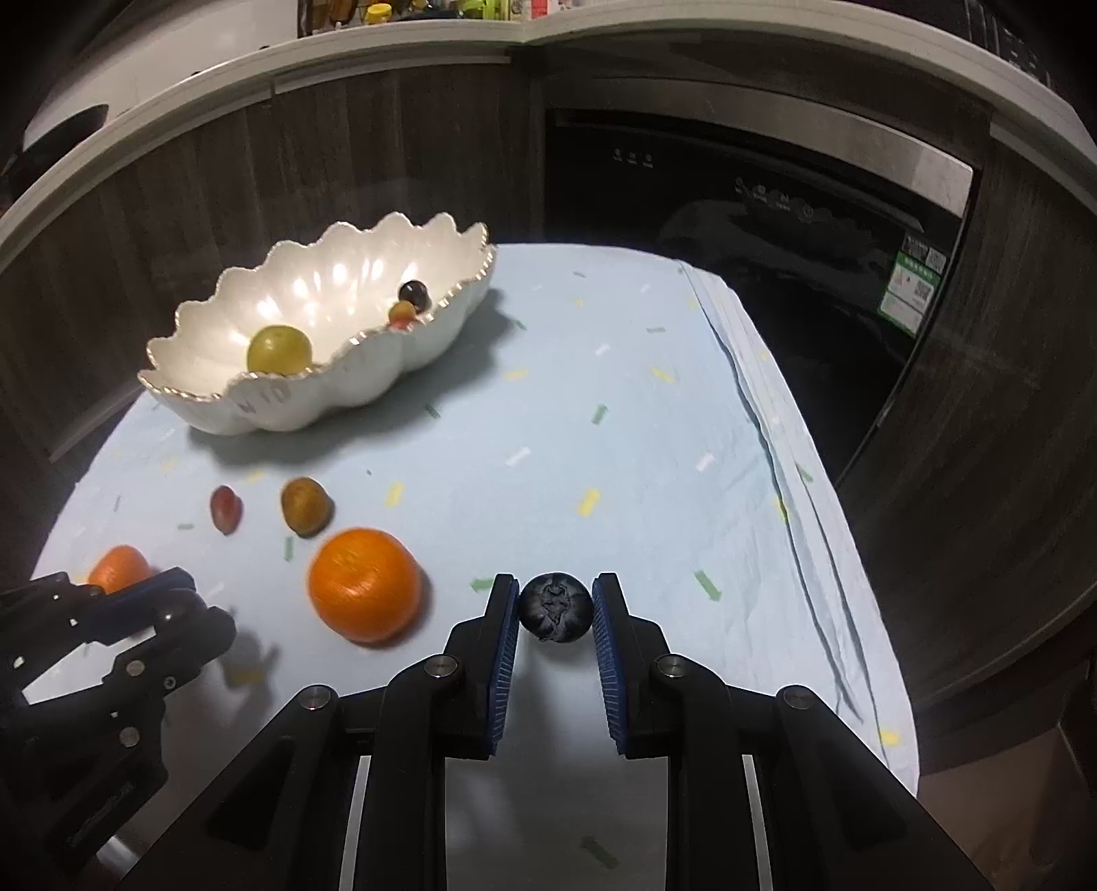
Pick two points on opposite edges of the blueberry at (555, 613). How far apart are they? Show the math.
Real size ≈ 2.0 cm
Opposite edges: (555, 572), (555, 641)
Apparent size = 641 − 572 = 69 px
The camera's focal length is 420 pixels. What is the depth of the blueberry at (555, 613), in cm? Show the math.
Distance from the camera = focal length × real size / apparent size = 420 × 2.0 / 69 = 12.2 cm
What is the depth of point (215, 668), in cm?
12.8
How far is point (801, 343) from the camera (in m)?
0.377
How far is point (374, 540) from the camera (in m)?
0.145
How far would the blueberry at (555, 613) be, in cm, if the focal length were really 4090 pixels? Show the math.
Distance from the camera = focal length × real size / apparent size = 4090 × 2.0 / 69 = 118.6 cm
